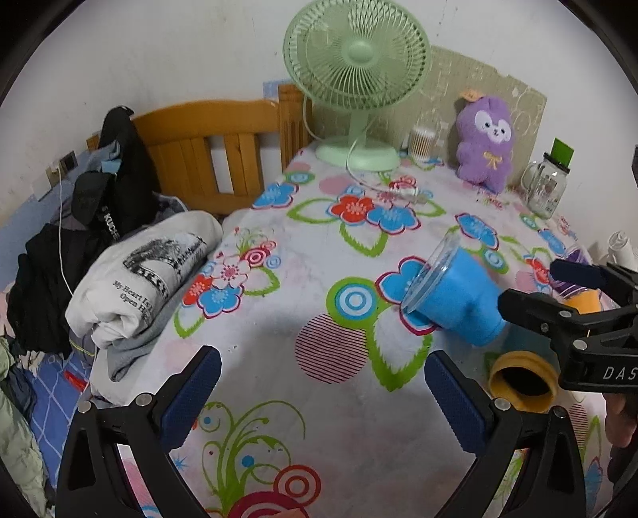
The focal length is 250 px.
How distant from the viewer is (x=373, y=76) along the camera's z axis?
9.99 inches

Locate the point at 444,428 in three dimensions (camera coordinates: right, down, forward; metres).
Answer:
(0.090, 0.111, 0.139)

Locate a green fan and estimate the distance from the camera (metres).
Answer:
[359,80], 0.260 metres

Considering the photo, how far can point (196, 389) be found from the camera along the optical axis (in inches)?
3.19

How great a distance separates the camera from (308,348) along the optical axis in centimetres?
18.6

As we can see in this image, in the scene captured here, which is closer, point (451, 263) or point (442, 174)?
point (451, 263)

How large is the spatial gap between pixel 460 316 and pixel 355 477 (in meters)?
0.138

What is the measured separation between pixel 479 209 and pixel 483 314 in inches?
11.14

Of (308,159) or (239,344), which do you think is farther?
(308,159)

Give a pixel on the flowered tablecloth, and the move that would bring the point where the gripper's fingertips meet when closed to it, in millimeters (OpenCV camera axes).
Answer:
(319, 255), offset (-2, -58, 124)

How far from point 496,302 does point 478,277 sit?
25mm

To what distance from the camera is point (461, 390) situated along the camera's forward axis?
0.074 m

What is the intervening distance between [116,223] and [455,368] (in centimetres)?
80.8

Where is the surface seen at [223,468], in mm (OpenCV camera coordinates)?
(-66, 129, 118)

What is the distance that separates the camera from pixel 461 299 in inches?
6.24

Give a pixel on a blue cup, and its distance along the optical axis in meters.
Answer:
[457, 301], 0.160 meters

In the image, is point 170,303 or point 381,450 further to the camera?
point 170,303

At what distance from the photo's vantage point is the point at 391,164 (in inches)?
16.60

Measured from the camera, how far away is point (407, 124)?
457 mm

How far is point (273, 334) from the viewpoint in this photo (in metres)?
0.193
